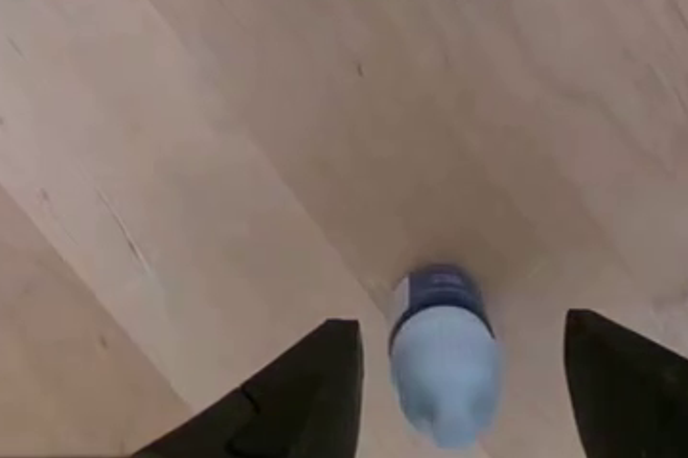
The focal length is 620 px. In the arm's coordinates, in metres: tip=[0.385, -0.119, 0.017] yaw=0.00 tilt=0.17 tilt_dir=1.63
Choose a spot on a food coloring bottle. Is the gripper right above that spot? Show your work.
Food coloring bottle: at (441, 349)
Where the gripper would land: (466, 332)
Offset right in the picture ~ -0.005 m
Offset up in the picture ~ 0.002 m
Picture right, in the arm's axes = (cos(yaw), sin(yaw)) = (cos(0.00), sin(0.00)) = (1.000, 0.000)
Picture up, in the arm's axes = (-sin(yaw), cos(yaw)) = (0.000, 1.000)
Move = offset right * picture right + offset up * picture up = -0.005 * (1.000, 0.000) + 0.002 * (0.000, 1.000) = (-0.005, 0.002) m
Target = tip + move = (0.385, -0.119) + (-0.005, 0.002) = (0.380, -0.117) m
Distance to move = sqrt((-0.005)**2 + 0.002**2) = 0.005 m
Lined up (within 0.02 m)? 0.005 < 0.02, so yes
